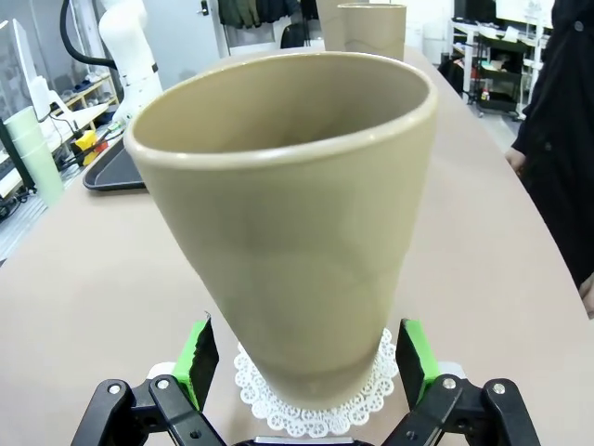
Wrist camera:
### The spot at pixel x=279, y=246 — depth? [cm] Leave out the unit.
7.1

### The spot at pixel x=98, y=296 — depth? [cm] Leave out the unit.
25.0

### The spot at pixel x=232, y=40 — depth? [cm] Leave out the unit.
363.9

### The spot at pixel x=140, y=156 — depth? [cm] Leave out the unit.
6.7

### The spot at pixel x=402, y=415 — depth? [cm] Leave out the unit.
15.9

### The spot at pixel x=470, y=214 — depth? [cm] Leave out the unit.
27.3

